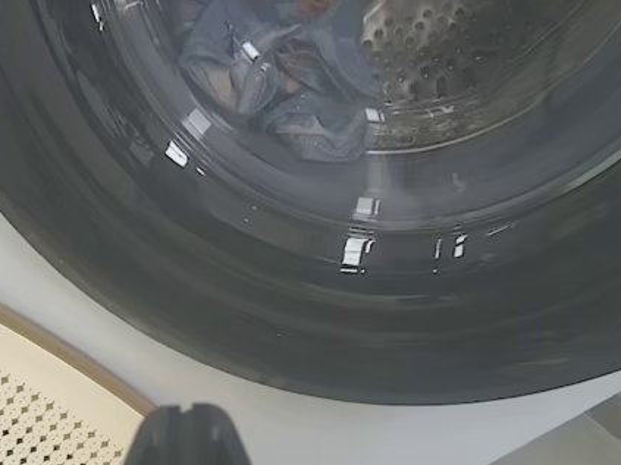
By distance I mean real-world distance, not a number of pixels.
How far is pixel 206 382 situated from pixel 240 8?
0.241 m

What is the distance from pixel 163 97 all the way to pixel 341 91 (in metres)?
0.114

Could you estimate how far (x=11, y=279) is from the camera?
44.1cm

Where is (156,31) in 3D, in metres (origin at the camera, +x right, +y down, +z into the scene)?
(-0.084, -0.109, 0.396)

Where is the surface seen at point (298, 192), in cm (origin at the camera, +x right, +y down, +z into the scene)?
(-0.7, -2.1, 41.4)

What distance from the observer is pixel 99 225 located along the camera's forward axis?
1.221 feet

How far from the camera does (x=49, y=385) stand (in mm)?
470

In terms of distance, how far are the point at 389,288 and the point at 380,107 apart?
0.376 ft

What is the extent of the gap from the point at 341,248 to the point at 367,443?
0.570 ft

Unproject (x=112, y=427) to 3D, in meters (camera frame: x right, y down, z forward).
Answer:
(-0.138, 0.138, 0.485)

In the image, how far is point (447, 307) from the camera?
0.391 metres

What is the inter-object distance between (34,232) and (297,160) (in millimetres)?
157

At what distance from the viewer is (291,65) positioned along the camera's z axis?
0.438 m

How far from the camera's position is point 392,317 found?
39.5 centimetres

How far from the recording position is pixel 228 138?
0.412 m

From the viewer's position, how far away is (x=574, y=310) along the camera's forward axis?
381mm

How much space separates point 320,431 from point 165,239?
0.667ft

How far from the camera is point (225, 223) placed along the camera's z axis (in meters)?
0.384
